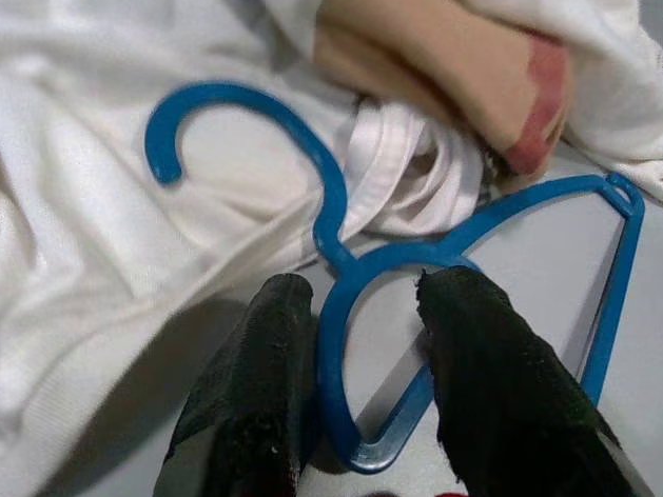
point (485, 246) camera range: 16.3 centimeters.
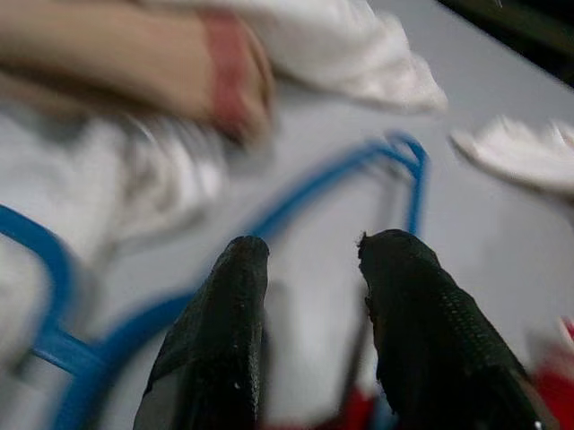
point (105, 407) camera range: 9.8 centimeters.
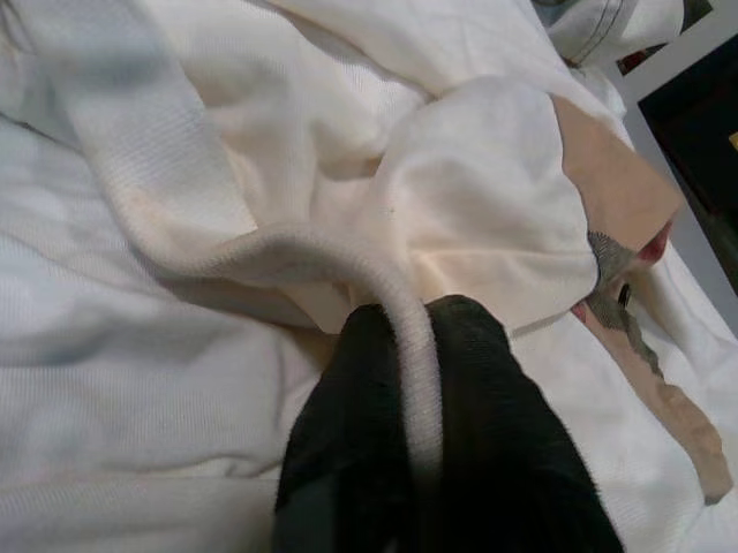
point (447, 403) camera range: 6.7 centimeters.
